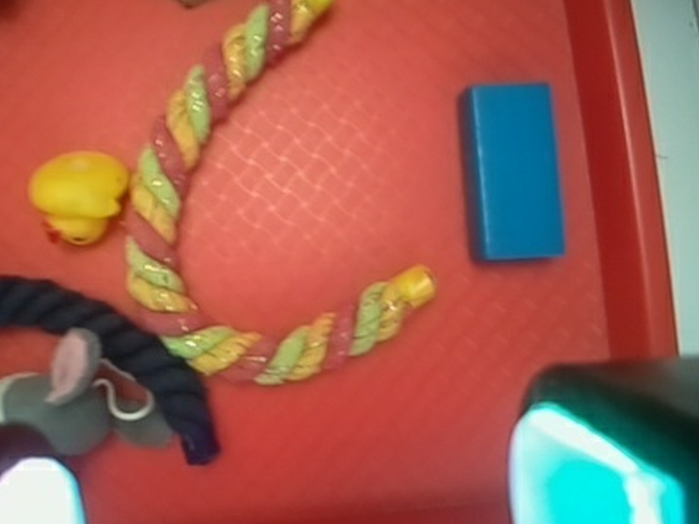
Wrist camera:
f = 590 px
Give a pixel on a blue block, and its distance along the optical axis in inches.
[514, 170], 8.4 inches

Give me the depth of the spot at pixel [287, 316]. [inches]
8.7

